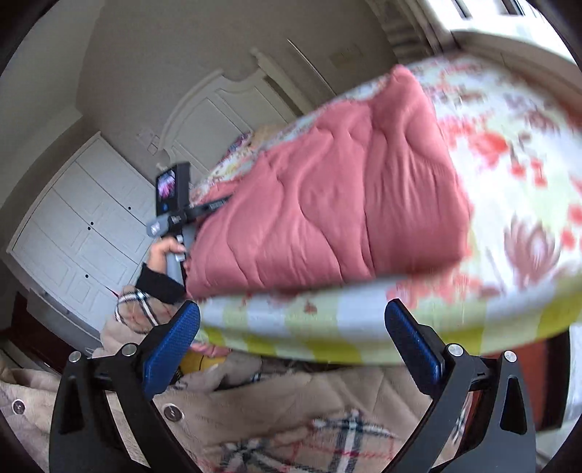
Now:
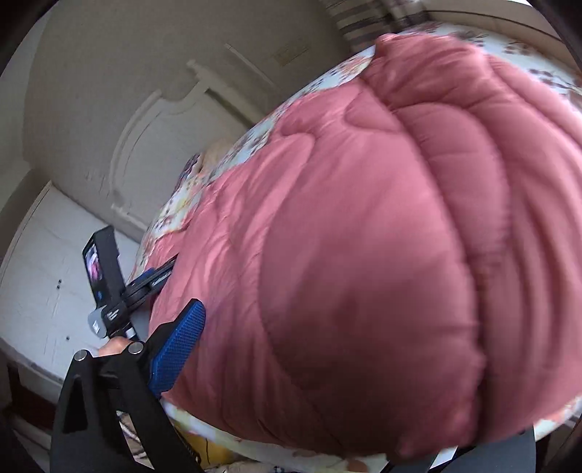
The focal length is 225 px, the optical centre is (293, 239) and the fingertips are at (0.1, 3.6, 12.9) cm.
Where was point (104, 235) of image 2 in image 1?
[183, 167]
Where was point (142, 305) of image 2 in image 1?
[196, 218]
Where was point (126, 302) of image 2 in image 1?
[186, 214]
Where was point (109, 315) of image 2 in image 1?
[173, 219]
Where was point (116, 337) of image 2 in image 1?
[170, 237]
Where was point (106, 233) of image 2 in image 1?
[184, 166]
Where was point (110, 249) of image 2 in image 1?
[184, 176]
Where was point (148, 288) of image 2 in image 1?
[206, 209]
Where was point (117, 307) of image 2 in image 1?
[179, 216]
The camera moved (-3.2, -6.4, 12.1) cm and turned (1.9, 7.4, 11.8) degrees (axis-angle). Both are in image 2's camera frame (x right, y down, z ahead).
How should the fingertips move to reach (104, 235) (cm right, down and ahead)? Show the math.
Same point in image 1: (183, 167)
Lens distortion: too large to triangulate
Depth ~ 19.6 cm
Right of the camera ~ -22.2 cm
Down from the camera ~ -0.4 cm
From the fingertips = (right, down, depth) - fingertips = (-22.2, -0.4, 19.6) - (0.1, 3.6, 12.9) = (-22.3, -4.0, 6.7) cm
Would the fingertips close on that exact spot? no
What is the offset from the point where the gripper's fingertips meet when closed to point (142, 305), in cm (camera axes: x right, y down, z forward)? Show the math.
Same point in image 1: (196, 218)
Lens distortion: too large to triangulate
Depth ~ 21.4 cm
Right of the camera ~ -17.9 cm
Down from the camera ~ 7.8 cm
From the fingertips = (right, down, depth) - fingertips = (-17.9, 7.8, 21.4) - (0.1, 3.6, 12.9) = (-18.0, 4.2, 8.5) cm
Would the fingertips close on that exact spot? no
